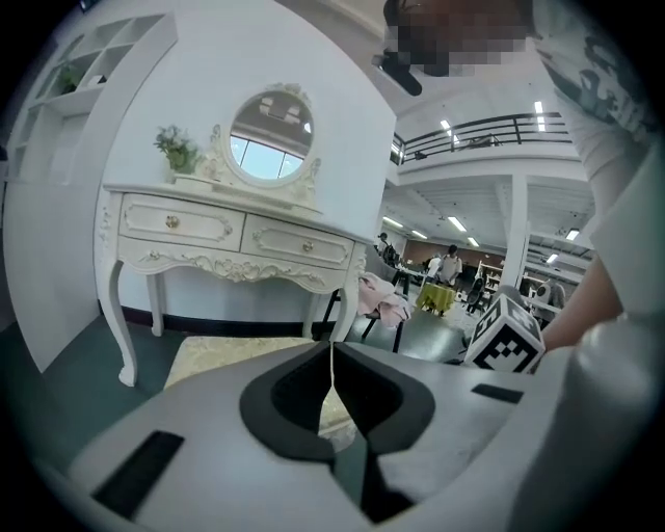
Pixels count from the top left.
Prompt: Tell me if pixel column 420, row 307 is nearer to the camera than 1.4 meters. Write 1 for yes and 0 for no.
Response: 0

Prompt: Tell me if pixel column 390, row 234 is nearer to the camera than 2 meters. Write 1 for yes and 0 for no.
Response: 0

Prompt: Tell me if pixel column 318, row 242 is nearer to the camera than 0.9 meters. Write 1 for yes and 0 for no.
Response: 1

